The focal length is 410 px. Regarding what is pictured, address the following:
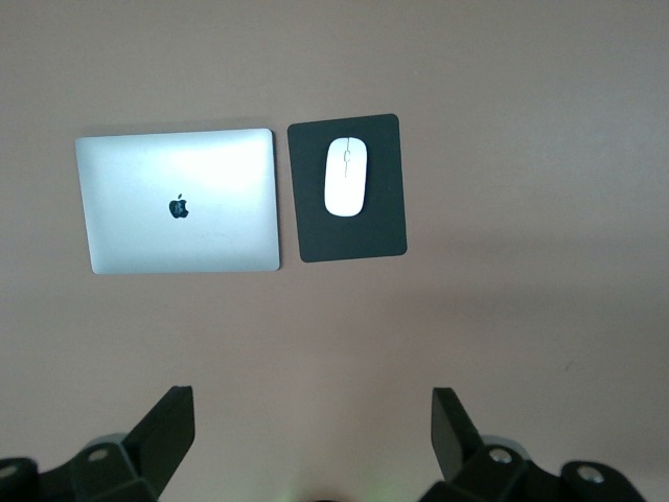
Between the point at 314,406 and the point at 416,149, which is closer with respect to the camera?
the point at 416,149

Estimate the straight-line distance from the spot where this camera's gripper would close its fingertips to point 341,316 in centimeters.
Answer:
47.9

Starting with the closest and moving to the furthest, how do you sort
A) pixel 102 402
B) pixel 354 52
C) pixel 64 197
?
pixel 354 52
pixel 64 197
pixel 102 402

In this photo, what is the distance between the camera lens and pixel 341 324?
2.113ft

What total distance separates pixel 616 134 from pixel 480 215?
22.1 centimetres

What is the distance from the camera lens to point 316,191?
2.005 ft

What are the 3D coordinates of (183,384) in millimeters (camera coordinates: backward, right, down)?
(-674, -258, 215)

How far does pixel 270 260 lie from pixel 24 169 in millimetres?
411

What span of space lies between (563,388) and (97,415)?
78.0 cm

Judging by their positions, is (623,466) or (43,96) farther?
(623,466)

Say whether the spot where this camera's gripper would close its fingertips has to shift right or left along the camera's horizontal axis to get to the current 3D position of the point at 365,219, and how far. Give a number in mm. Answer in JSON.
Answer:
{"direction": "right", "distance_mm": 52}

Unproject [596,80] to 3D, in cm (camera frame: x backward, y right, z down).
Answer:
(-56.7, 36.5, -24.8)

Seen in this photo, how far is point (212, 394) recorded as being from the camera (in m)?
0.68

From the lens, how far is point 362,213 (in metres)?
0.61

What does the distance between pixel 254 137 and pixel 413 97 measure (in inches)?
9.38

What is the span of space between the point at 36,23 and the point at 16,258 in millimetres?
360

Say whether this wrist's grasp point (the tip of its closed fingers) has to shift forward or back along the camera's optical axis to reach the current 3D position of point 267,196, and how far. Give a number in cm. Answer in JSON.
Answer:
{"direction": "forward", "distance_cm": 44.5}

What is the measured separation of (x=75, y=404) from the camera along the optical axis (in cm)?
69.0

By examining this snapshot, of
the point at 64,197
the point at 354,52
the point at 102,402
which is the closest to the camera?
the point at 354,52

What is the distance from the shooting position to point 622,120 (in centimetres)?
57.4

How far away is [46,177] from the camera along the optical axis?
0.63 metres

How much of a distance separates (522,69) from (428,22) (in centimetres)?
14.9

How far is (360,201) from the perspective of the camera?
59.5cm

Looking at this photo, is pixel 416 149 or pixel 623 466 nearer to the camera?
pixel 416 149

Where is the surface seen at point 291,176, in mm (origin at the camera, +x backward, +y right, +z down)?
(-609, -70, -119)

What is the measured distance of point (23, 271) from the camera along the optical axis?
2.152 feet

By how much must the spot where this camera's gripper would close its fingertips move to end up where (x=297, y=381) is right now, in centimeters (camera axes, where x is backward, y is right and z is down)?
(-49.9, -5.6, 14.4)
